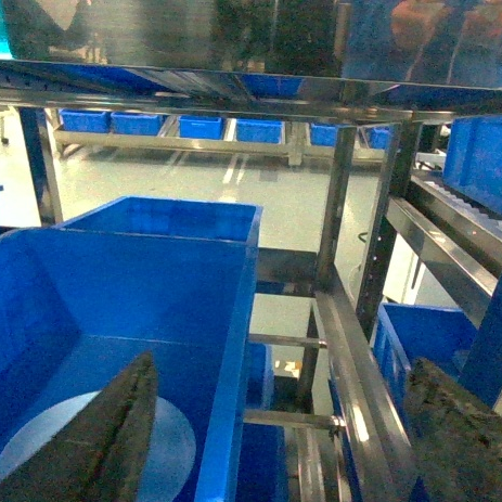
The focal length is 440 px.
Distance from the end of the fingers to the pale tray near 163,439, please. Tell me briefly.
About 39.4 cm from the pale tray near 163,439.
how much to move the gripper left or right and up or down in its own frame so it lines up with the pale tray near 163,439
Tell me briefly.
Move 9.4 cm to the left and 31.1 cm down.
